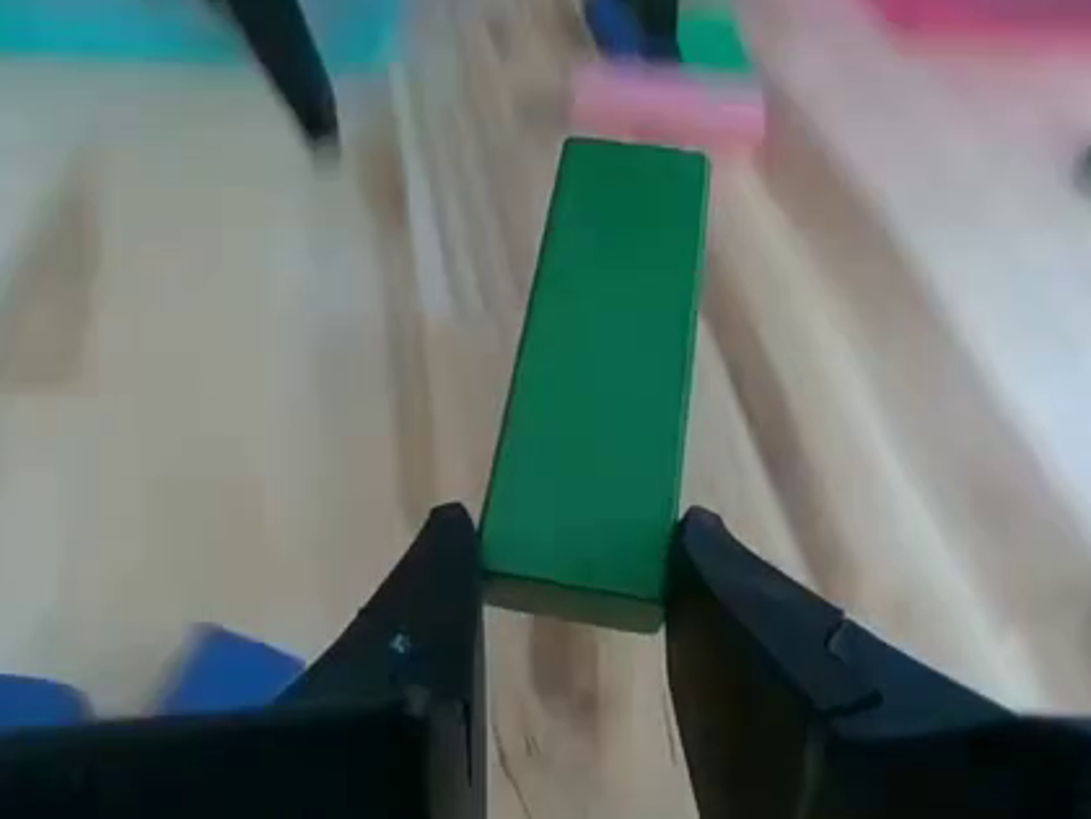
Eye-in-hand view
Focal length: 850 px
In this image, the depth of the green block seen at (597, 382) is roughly 0.11 m.
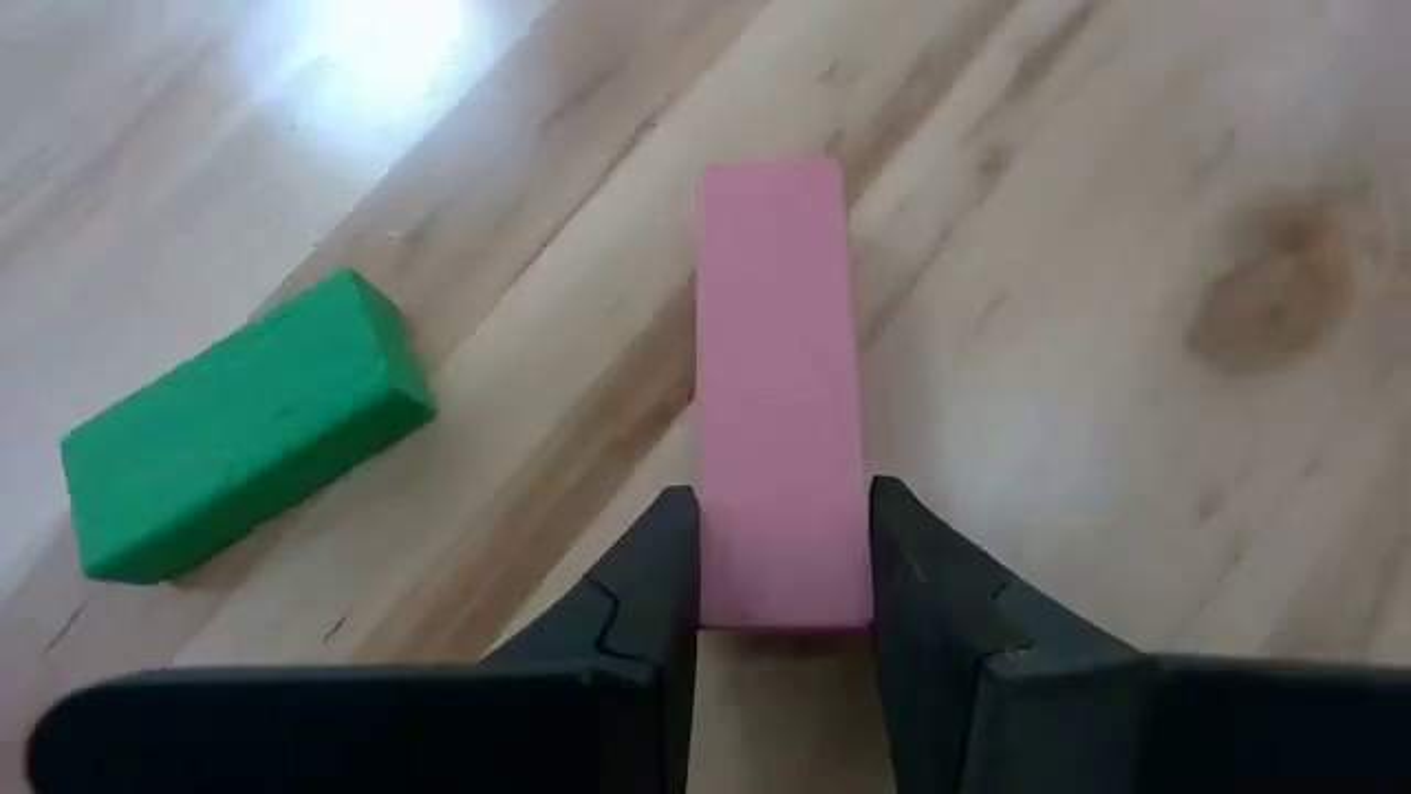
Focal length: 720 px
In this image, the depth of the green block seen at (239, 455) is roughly 0.11 m.
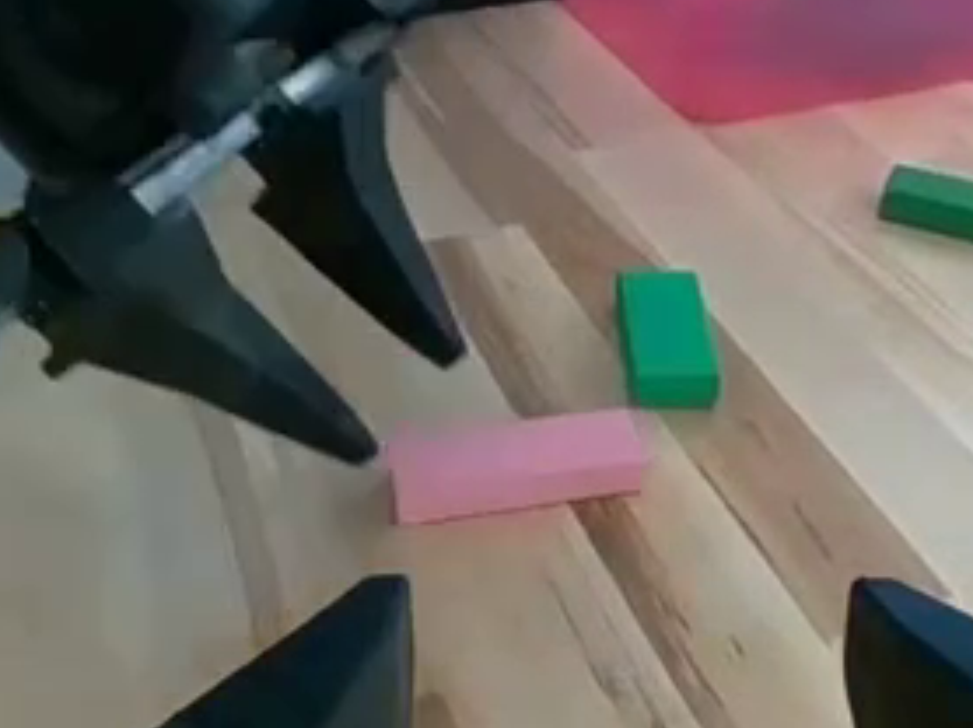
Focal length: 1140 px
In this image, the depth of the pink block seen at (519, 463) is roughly 0.34 m.
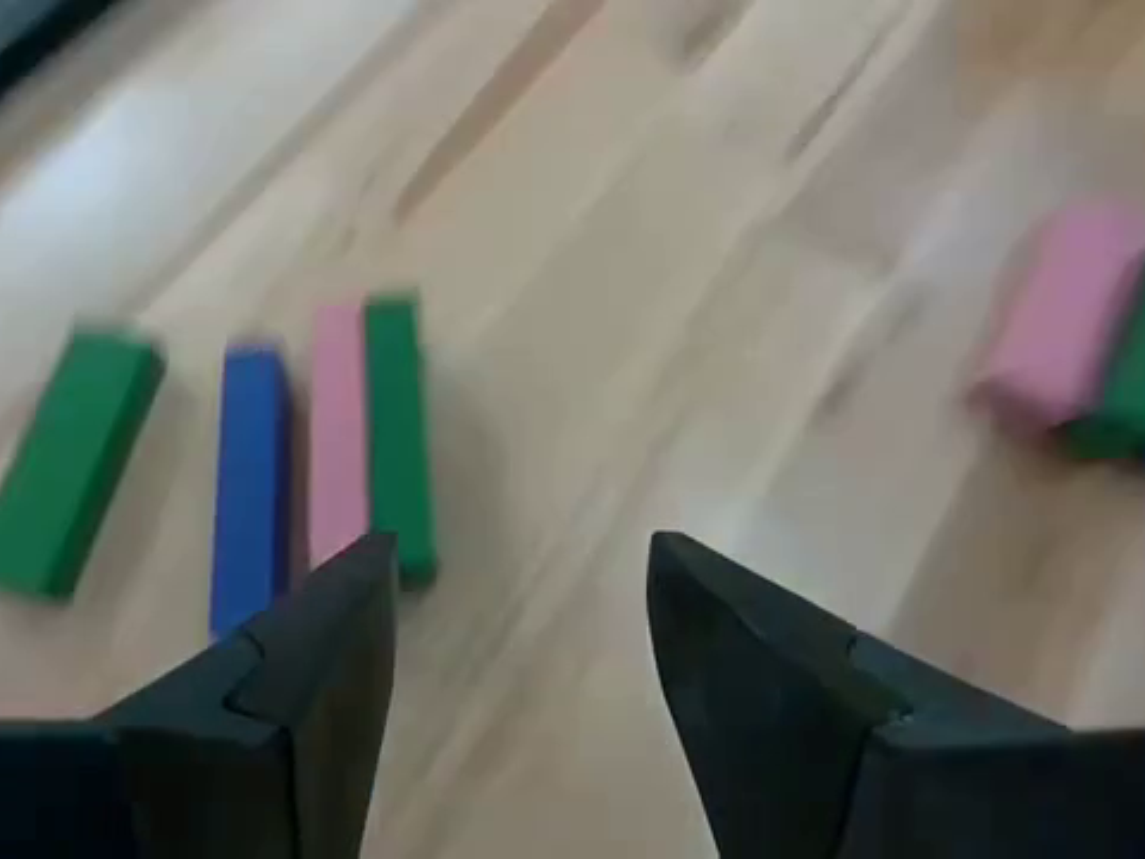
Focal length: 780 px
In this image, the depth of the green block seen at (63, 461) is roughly 0.20 m.
